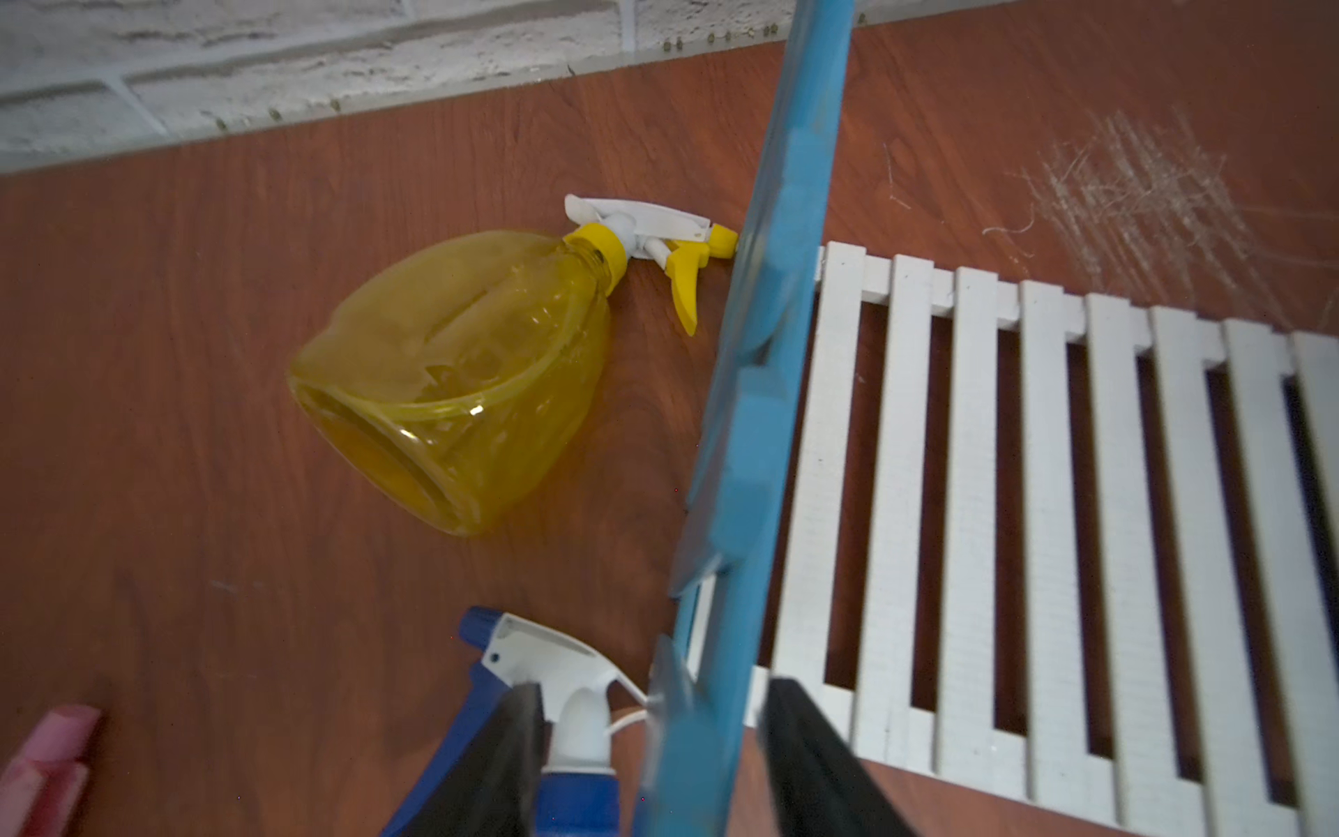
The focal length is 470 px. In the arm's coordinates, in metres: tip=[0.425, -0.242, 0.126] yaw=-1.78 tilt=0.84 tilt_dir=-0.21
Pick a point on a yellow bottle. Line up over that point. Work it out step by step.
Yellow bottle: pixel (464, 377)
Where the gripper would land: (659, 697)
Gap right in the image ≈ -0.066 m
Gap up in the image ≈ 0.085 m
Image right, in the arm's axes = (cos(yaw), sin(yaw)) = (cos(-1.78), sin(-1.78)) = (-0.208, -0.978)
Image up, in the arm's axes = (-sin(yaw), cos(yaw)) = (0.978, -0.208)
Move = gap right · image right + gap up · image up = -0.066 · (-0.208, -0.978) + 0.085 · (0.978, -0.208) = (0.097, 0.047) m
Goal = tip + move = (0.425, -0.242) + (0.097, 0.047) = (0.522, -0.195) m
Length of the move = √(0.097² + 0.047²) = 0.108 m
Lined up to begin with (within 0.02 m)? 0.108 ≥ 0.02, so no
